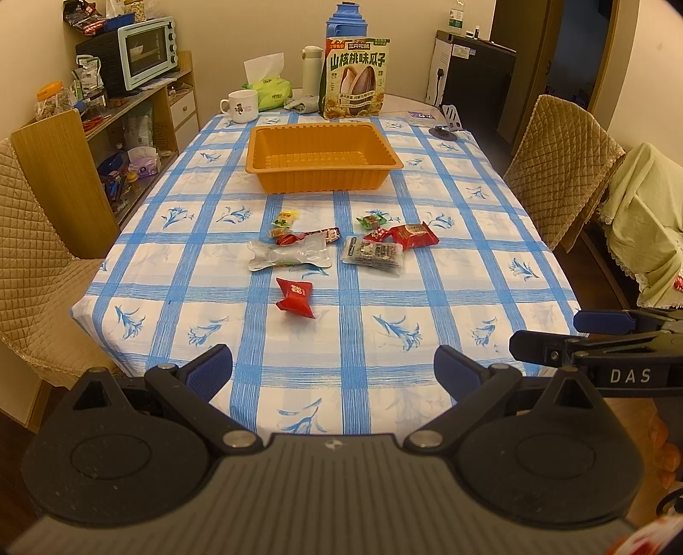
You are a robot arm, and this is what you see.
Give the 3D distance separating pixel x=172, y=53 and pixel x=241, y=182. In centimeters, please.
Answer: Around 124.2 cm.
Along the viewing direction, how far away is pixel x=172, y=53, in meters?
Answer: Around 1.163 m.
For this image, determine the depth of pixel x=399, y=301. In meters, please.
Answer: Around 0.414 m.
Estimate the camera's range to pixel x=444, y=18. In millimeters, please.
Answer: Around 1086 mm.
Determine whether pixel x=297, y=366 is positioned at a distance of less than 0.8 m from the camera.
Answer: Yes.
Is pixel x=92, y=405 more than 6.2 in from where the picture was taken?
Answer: No.
